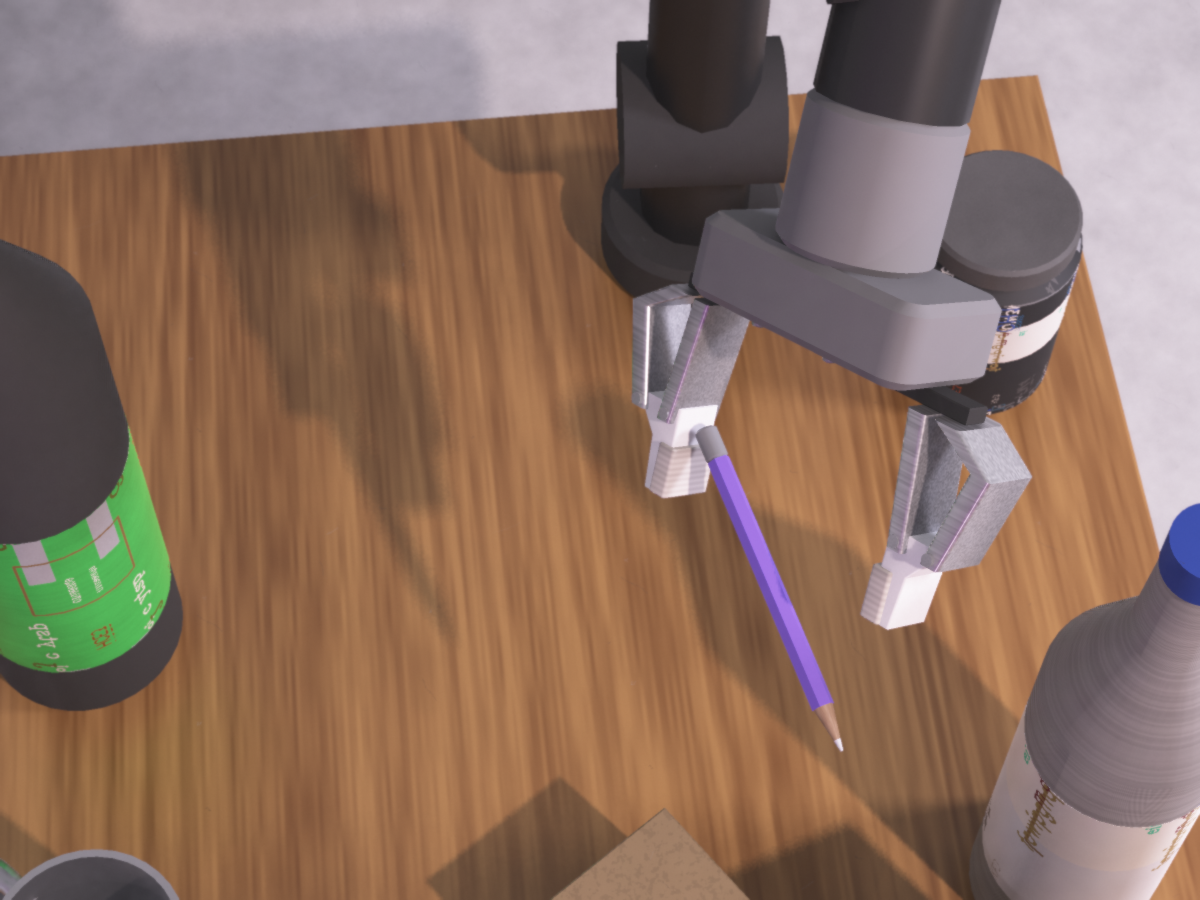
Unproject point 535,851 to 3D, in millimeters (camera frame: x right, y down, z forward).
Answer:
(-28, 174, 1047)

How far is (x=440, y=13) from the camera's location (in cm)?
223.5

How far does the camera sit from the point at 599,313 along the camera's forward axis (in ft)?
3.910

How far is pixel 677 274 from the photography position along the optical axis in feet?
3.818

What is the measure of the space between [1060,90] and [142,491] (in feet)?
4.541

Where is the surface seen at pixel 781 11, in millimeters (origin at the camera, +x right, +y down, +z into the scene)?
(168, -407, 2240)

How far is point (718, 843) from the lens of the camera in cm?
105.0

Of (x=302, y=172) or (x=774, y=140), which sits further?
(x=302, y=172)

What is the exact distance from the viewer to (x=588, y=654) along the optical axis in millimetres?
1096

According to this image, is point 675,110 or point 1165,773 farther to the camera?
point 675,110

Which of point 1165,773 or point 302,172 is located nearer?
point 1165,773

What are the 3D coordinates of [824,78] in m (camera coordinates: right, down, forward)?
(0.073, -0.121, 0.789)

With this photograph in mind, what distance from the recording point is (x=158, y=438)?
3.782ft

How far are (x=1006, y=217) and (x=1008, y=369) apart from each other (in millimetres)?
82

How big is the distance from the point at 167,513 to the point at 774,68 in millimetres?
349

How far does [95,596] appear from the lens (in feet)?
3.282

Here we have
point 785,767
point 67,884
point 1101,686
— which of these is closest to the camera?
point 1101,686

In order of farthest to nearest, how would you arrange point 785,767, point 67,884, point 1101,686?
point 785,767 > point 67,884 > point 1101,686

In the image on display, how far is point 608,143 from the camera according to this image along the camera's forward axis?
124.6 centimetres

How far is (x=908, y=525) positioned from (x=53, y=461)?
0.328m

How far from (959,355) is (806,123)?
9.1 centimetres

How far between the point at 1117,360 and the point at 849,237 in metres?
1.306

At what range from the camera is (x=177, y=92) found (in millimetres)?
2185
